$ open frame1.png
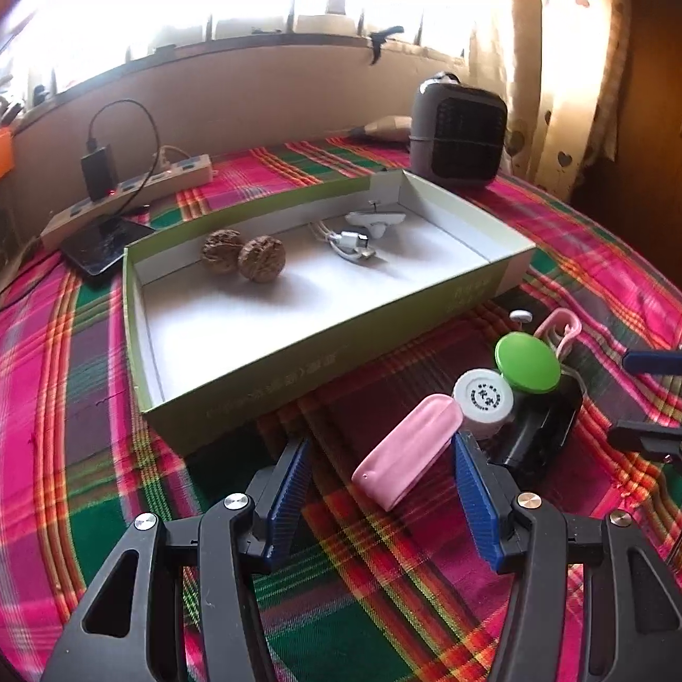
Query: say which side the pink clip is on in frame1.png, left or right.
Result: Right
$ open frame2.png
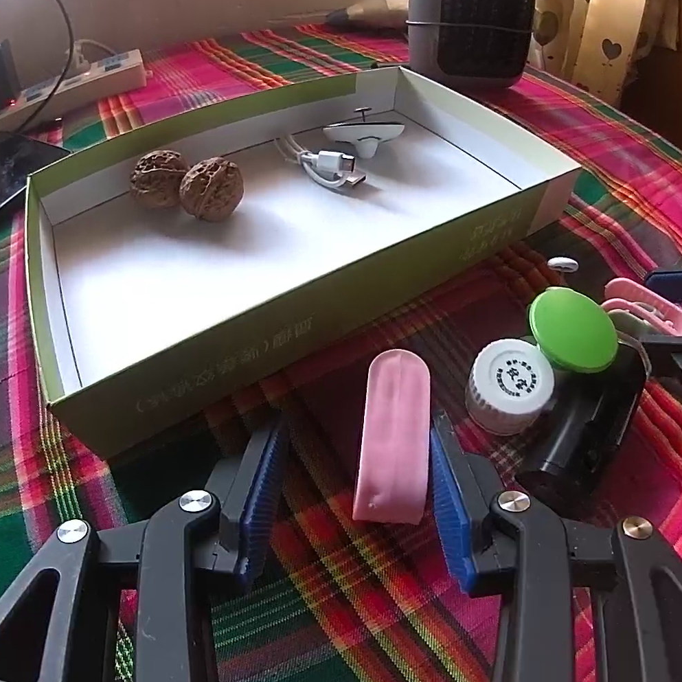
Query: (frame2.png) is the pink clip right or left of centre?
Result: Right
